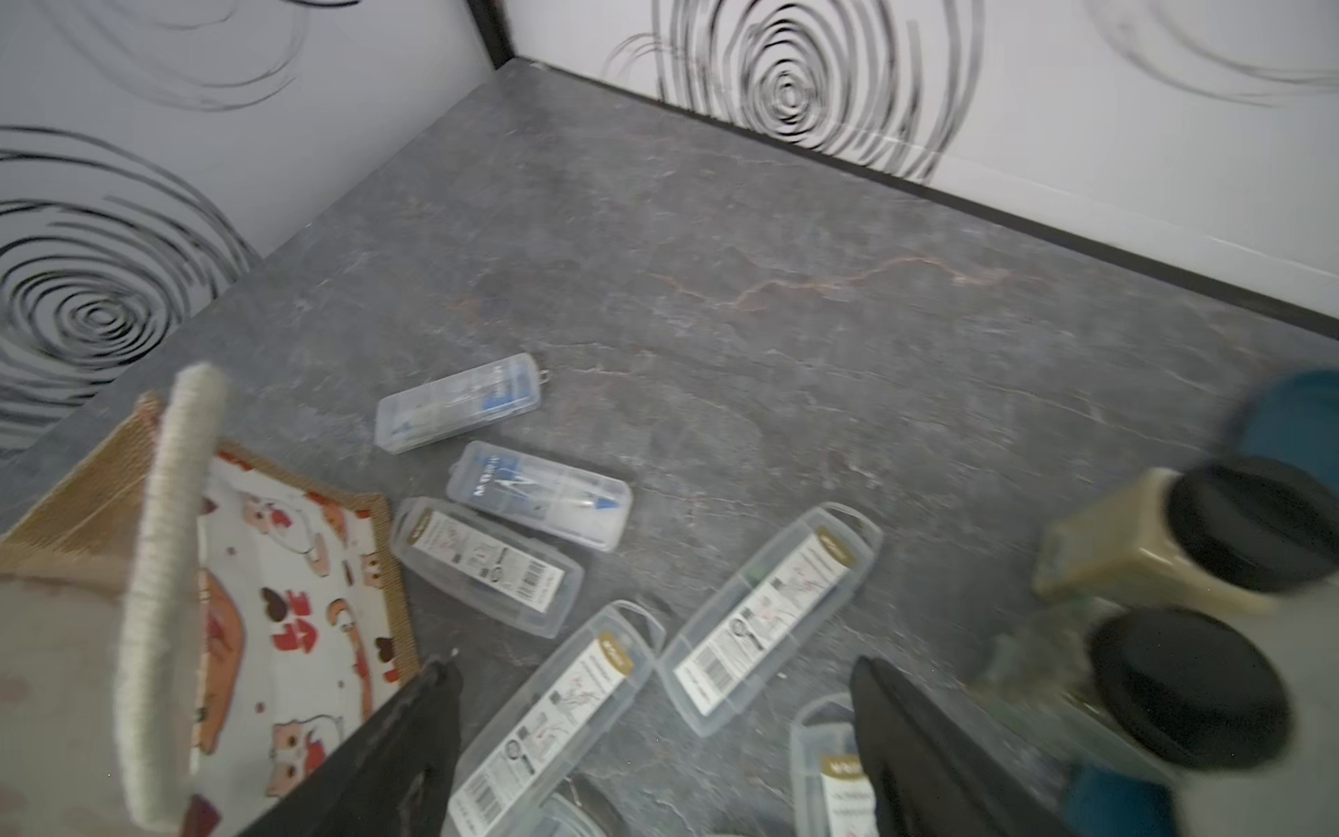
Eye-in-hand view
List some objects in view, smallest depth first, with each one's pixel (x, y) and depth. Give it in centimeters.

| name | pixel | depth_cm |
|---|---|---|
| patterned fabric basket | [263, 614] | 19.4 |
| clear plastic case | [833, 796] | 20.9 |
| clear plastic case | [503, 777] | 23.6 |
| clear plastic case | [727, 652] | 24.5 |
| clear plastic case | [526, 584] | 27.9 |
| clear plastic case | [591, 509] | 29.6 |
| clear plastic case | [445, 407] | 35.0 |

